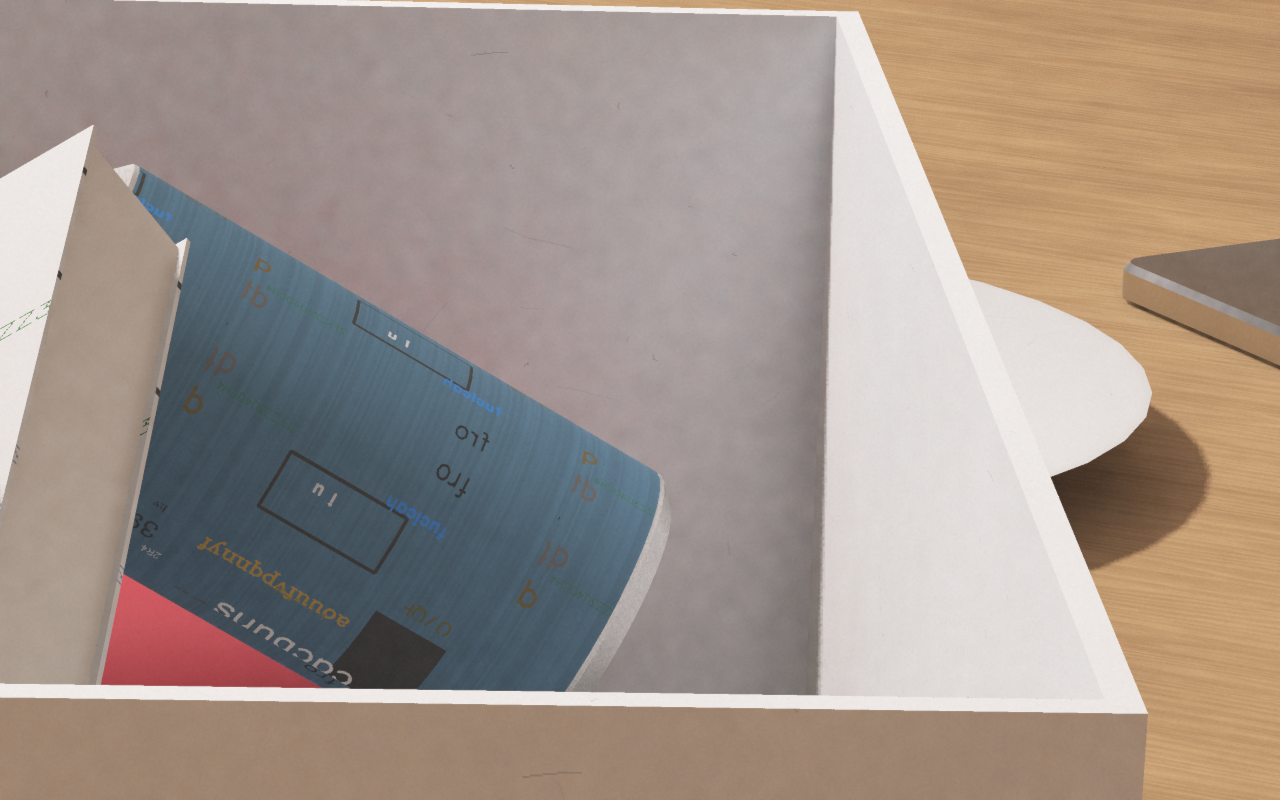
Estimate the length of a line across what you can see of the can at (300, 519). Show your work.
True span ≈ 6.5 cm
Opposite edges: (232, 636), (413, 328)
Apparent span = √((413 - 232)² + (636 - 328)²) = 357 px
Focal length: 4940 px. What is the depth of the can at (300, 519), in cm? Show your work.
Distance = focal length · true span / apparent span = 4940 · 6.5 / 357 = 89.9 cm
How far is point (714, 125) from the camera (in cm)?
100.3
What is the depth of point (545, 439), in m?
0.904
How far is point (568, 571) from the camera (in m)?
0.893
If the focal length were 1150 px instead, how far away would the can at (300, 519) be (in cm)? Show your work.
Distance = focal length · true span / apparent span = 1150 · 6.5 / 357 = 20.9 cm
